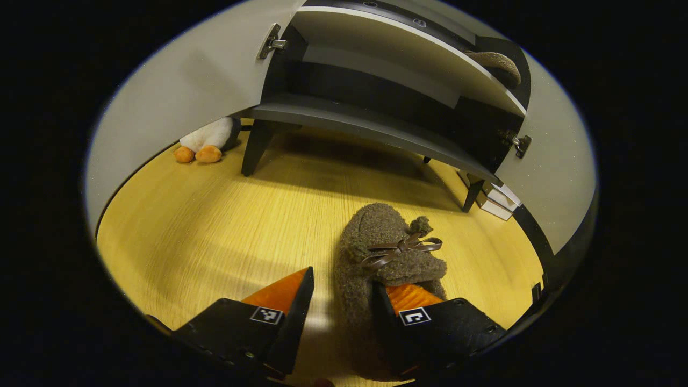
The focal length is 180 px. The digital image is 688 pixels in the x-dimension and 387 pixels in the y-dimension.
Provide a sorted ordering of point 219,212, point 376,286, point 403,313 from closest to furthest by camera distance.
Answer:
point 403,313
point 376,286
point 219,212

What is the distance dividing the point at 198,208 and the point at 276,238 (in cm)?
11.6

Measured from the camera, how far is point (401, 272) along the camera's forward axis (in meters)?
0.103

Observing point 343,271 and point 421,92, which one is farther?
point 421,92

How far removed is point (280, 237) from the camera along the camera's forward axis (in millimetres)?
172

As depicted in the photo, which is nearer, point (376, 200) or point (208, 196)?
point (208, 196)

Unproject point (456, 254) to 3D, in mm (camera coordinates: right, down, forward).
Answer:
(183, 106, 220)

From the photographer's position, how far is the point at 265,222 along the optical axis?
7.10 inches

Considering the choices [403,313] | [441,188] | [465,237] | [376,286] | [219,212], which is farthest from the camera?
[441,188]

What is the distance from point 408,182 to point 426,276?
27.1 centimetres

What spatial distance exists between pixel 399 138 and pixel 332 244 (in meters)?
0.156

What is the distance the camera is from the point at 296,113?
0.534ft

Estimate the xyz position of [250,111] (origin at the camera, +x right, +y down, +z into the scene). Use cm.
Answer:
(-10.6, -11.0, 15.2)

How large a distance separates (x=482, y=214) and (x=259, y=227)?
0.505 m

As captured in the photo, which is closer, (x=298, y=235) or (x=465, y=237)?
(x=298, y=235)

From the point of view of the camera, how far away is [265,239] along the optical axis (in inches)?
6.47

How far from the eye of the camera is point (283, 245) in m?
0.165

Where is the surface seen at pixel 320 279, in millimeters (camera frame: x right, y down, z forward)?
(-22, 91, 148)

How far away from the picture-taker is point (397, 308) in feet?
0.247

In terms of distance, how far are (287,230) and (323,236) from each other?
0.042 metres

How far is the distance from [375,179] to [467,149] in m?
0.267

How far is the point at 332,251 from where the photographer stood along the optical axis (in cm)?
17.6

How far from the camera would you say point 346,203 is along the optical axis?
0.243 m
